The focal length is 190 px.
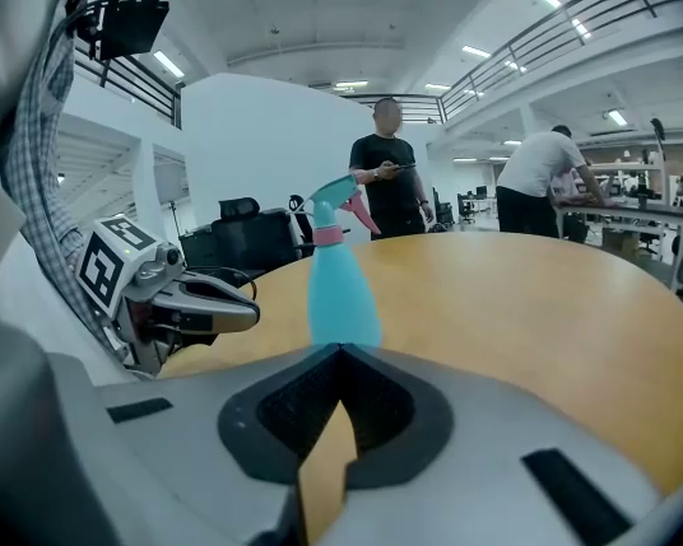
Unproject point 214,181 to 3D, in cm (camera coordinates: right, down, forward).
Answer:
(-189.0, -132.5, 232.9)

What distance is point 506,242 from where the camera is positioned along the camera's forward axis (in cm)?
51.1

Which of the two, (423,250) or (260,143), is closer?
(423,250)

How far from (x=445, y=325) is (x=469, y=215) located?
711.4cm

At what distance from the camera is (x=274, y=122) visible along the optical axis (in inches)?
85.65

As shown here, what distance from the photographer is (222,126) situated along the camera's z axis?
2.061 metres

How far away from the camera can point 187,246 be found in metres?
1.974

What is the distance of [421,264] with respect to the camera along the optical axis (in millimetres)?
507

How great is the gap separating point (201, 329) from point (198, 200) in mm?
3235

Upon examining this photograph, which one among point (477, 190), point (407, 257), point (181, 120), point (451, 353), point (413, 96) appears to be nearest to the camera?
point (451, 353)

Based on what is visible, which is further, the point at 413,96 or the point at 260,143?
the point at 413,96

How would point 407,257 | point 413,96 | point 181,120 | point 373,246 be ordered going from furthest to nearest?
point 413,96 > point 181,120 > point 373,246 > point 407,257

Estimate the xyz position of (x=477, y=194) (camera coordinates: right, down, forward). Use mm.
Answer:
(4835, -2687, 5621)

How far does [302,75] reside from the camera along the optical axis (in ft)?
11.638

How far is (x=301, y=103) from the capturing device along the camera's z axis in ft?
6.993

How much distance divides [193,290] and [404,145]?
1433 mm

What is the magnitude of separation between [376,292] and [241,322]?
283 mm

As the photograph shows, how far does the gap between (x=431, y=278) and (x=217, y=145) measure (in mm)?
3263

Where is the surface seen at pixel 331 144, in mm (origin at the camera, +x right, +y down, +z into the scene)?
(-135, -1864, 2419)

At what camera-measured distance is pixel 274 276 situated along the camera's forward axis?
65.0 cm

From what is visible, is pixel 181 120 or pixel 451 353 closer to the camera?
pixel 451 353

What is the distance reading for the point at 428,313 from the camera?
0.287 metres

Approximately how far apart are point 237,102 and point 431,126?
4.157 metres
